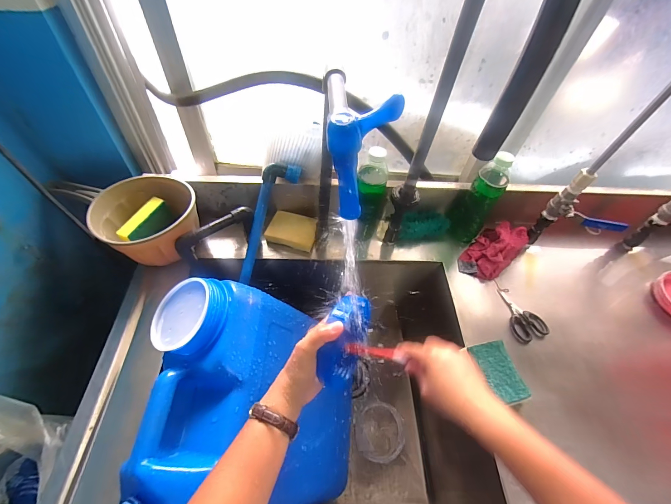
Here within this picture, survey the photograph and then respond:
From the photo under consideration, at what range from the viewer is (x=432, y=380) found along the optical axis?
0.40 meters

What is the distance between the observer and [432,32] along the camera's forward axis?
546 mm

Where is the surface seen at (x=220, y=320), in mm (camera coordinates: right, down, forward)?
(-164, 98, 442)

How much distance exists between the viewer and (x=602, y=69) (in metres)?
0.56

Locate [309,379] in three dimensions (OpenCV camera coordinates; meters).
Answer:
(-0.032, 0.156, 0.382)

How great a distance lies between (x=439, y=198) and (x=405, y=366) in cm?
42.4

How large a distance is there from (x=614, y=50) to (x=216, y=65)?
28.41 inches

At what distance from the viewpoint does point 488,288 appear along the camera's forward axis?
25.05 inches

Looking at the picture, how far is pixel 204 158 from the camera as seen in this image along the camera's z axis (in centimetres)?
72.8

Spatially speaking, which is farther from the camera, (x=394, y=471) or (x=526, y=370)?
(x=394, y=471)

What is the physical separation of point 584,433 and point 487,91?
0.62 m

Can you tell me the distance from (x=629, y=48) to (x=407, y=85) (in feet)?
1.23

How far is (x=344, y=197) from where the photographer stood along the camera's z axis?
280 mm

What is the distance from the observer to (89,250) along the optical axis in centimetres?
68.7

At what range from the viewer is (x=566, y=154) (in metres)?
0.71

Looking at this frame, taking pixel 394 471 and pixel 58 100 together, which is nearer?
pixel 58 100

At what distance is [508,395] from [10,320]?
2.700ft

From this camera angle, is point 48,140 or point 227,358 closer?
point 227,358

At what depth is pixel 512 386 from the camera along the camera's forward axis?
19.52 inches

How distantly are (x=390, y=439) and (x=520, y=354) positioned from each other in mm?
408

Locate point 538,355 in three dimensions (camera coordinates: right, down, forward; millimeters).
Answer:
(363, 185, 559)

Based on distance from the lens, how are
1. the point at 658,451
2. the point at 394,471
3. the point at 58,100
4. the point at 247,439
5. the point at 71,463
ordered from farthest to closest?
the point at 394,471 > the point at 58,100 > the point at 658,451 > the point at 71,463 > the point at 247,439

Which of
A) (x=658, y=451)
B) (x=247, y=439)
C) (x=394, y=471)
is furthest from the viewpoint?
(x=394, y=471)
